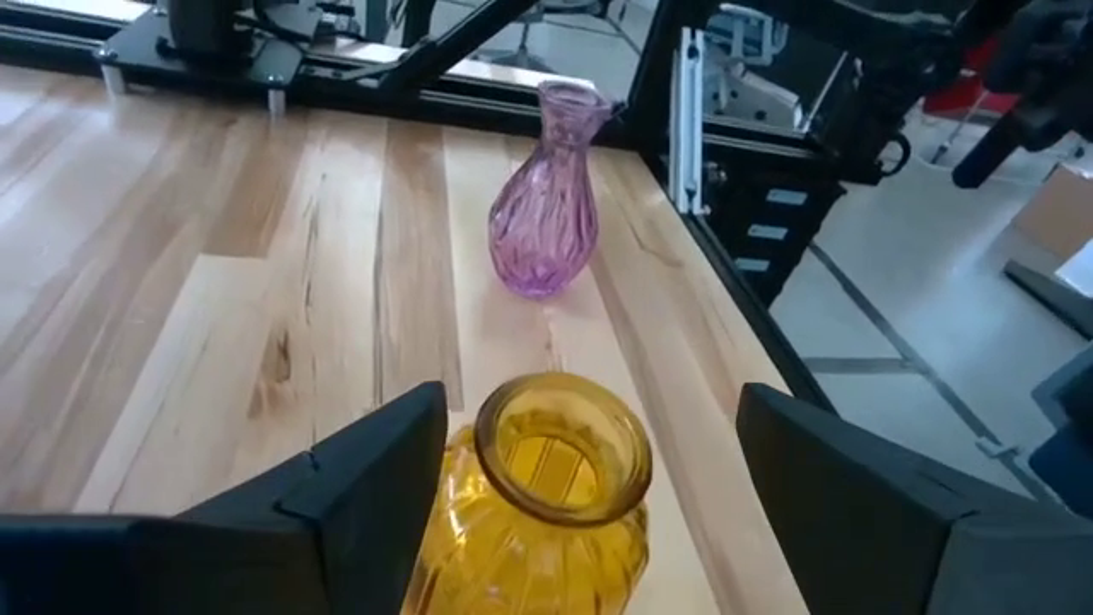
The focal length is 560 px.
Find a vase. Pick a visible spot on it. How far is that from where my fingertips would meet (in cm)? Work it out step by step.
Where the fingertips would meet: pixel (601, 409), depth ≈ 11.0 cm
Vase: pixel (543, 224), depth ≈ 29.2 cm
Forward = object depth − fingertip depth = 29.2 − 11.0 = 18.2 cm
Right of the fingertips ≈ -1.3 cm
Down from the fingertips ≈ -6.5 cm
Total distance = √(forward² + right² + down²) = √(18.2² + (-1.3)² + (-6.5)²) = 19.4 cm
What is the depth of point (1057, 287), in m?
2.62
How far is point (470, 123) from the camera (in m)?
0.48
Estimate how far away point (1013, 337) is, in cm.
222.0
